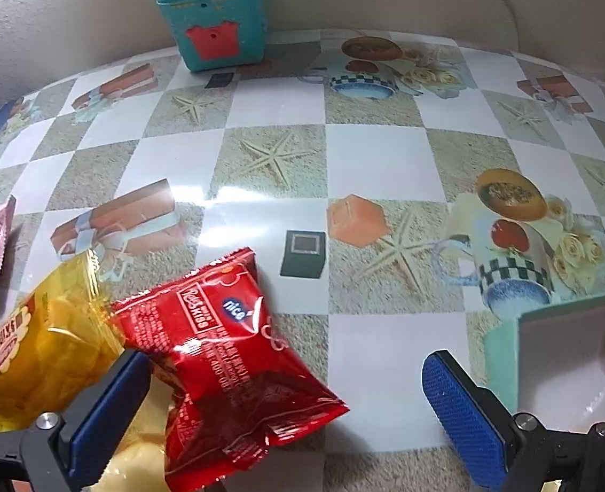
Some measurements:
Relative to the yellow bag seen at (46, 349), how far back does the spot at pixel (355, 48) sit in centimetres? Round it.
15 cm.

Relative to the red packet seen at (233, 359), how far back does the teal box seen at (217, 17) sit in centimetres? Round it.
10 cm.

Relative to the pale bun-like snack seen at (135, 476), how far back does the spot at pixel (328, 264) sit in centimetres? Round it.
7 cm.

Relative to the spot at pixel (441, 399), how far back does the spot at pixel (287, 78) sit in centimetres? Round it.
14 cm.

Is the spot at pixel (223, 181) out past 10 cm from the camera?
Yes.

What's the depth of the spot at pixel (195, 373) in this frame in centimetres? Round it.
9 cm.

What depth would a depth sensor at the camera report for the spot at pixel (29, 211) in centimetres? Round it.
18 cm.

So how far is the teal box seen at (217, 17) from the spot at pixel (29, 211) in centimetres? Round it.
20 cm.

